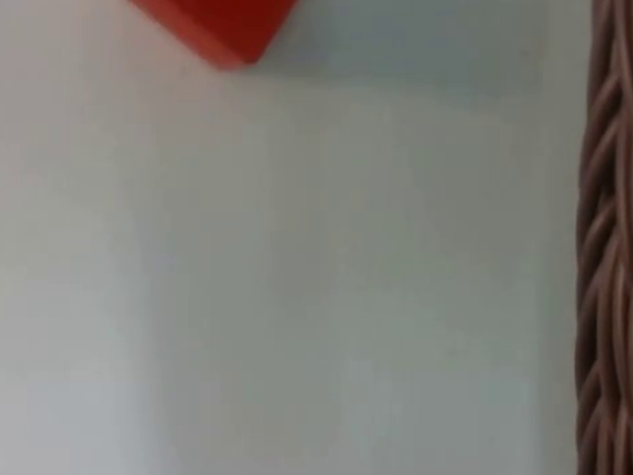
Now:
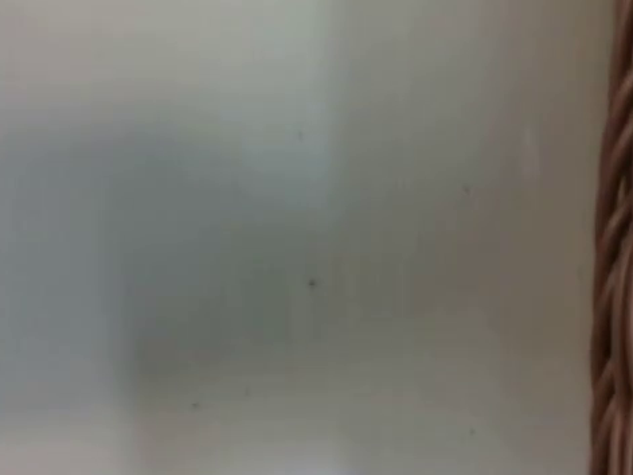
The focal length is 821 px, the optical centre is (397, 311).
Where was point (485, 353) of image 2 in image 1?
[564, 132]
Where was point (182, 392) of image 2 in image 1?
[409, 109]
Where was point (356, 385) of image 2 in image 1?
[494, 132]
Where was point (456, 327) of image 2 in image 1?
[550, 112]
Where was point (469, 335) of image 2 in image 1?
[556, 119]
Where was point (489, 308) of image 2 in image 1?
[569, 106]
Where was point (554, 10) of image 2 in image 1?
out of view
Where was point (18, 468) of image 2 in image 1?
[329, 128]
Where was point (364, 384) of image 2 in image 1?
[498, 132]
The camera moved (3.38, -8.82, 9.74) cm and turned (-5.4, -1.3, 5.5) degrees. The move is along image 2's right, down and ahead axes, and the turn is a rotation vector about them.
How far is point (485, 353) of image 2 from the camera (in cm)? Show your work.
Same point in image 1: (564, 132)
Lens distortion: small
Corrected for the turn = (564, 132) rotated by (5.4, 1.3, -5.5) degrees = (566, 31)
Disparity in y = 31 - 353 = -322 px
Pixels from centre = 31 - 311 = -280 px
Depth = (focal length * move down - pixels from centre * move ahead) / disparity = (821 * (-8.82) - (-280) * 9.74) / (-322) = (-7241.22 - (-2727.2)) / (-322) = -4514.02 / (-322) = 14.0 cm
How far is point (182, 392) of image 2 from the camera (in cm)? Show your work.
Same point in image 1: (409, 109)
Lens distortion: small
Corrected for the turn = (409, 109) rotated by (5.4, 1.3, -5.5) degrees = (404, 24)
Disparity in y = 24 - 392 = -368 px
Pixels from centre = 24 - 311 = -287 px
Depth = (focal length * move down - pixels from centre * move ahead) / disparity = (821 * (-8.82) - (-287) * 9.74) / (-368) = (-7241.22 - (-2795.38)) / (-368) = -4445.84 / (-368) = 12.1 cm
